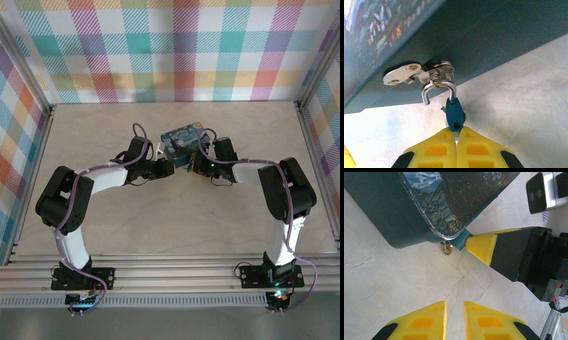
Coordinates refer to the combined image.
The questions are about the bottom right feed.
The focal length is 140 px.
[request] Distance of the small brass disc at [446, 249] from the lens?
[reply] 0.176 meters
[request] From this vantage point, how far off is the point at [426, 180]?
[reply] 0.072 meters
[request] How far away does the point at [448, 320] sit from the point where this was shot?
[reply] 0.171 meters
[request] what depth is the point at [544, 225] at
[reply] 0.536 meters
